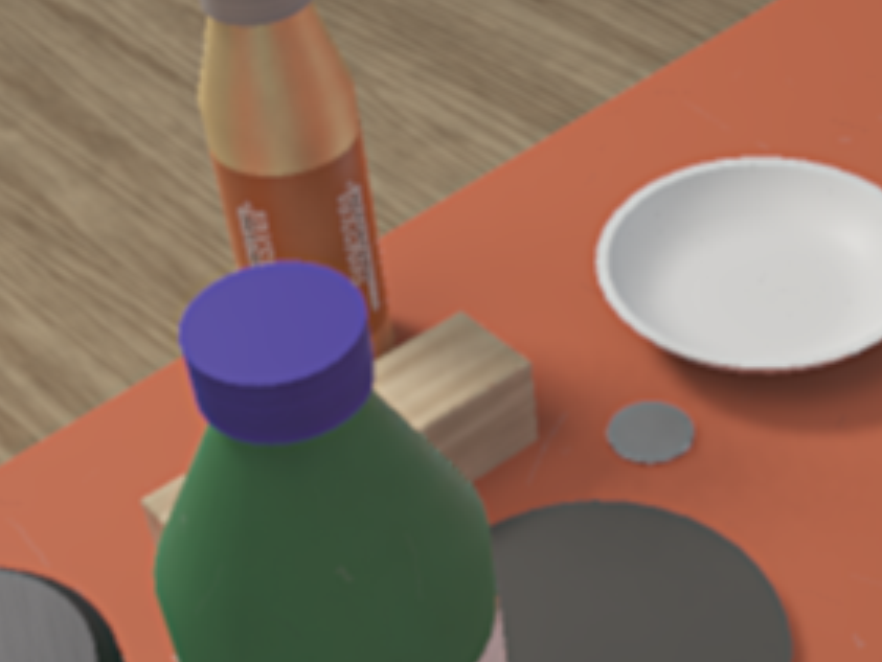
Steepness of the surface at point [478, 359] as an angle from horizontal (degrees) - 0°
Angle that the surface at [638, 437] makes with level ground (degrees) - 0°
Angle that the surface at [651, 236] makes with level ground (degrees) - 41°
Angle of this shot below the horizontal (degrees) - 41°
